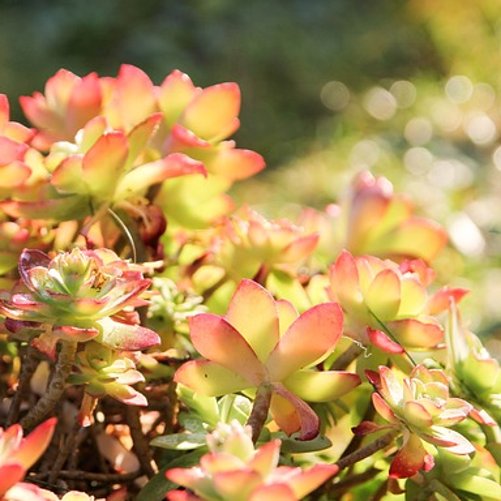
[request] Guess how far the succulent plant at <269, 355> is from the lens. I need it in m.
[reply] 0.489
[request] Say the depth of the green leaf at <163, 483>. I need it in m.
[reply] 0.525
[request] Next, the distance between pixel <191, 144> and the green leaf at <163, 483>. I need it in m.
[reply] 0.133
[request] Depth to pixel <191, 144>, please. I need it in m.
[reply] 0.583
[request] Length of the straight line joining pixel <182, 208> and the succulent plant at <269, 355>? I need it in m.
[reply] 0.132
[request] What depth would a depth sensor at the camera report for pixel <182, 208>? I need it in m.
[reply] 0.610
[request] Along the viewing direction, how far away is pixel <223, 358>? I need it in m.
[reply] 0.487
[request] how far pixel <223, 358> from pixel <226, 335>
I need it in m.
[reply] 0.009
